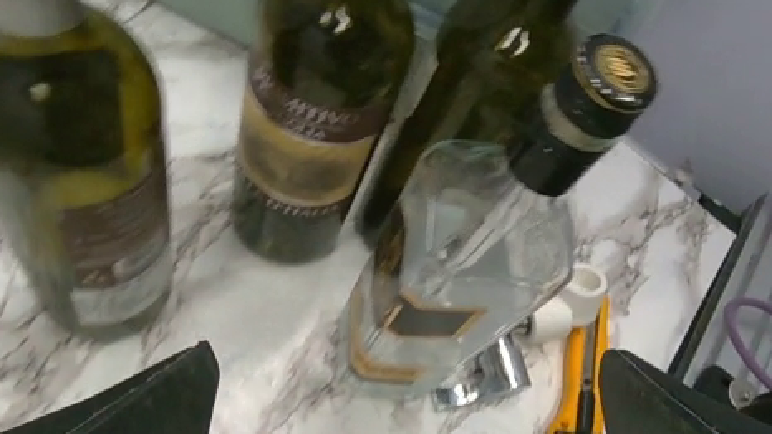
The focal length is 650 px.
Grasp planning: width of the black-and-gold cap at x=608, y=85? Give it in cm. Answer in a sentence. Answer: The real width of the black-and-gold cap at x=608, y=85 is roughly 2.6 cm.
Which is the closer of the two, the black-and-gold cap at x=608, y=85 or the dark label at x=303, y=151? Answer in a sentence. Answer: When the black-and-gold cap at x=608, y=85 and the dark label at x=303, y=151 are compared by distance to the camera, the closer is the black-and-gold cap.
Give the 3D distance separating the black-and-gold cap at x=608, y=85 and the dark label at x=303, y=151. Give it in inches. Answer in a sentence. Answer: In the real scene, the black-and-gold cap at x=608, y=85 and the dark label at x=303, y=151 are separated by 6.7 in, point to point.
